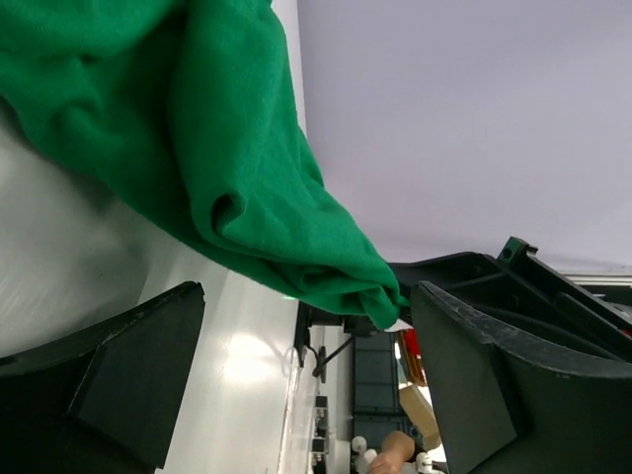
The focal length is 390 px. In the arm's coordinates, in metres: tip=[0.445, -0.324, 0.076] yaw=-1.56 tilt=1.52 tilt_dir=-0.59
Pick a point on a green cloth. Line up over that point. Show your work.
Green cloth: pixel (159, 98)
Where the gripper would land: (158, 284)
Error right in the picture ≈ -0.051 m
Error up in the picture ≈ 0.053 m
Picture right, in the arm's axes = (cos(yaw), sin(yaw)) = (cos(-1.56), sin(-1.56)) = (0.011, -1.000)
Picture up, in the arm's axes = (-sin(yaw), cos(yaw)) = (1.000, 0.011)
Move = error right · picture right + error up · picture up = -0.051 · (0.011, -1.000) + 0.053 · (1.000, 0.011) = (0.052, 0.052) m
Target = tip + move = (0.445, -0.324) + (0.052, 0.052) = (0.497, -0.272) m
Length of the move = √(0.052² + 0.052²) = 0.074 m
Lined up to begin with (within 0.02 m)? 0.074 ≥ 0.02, so no
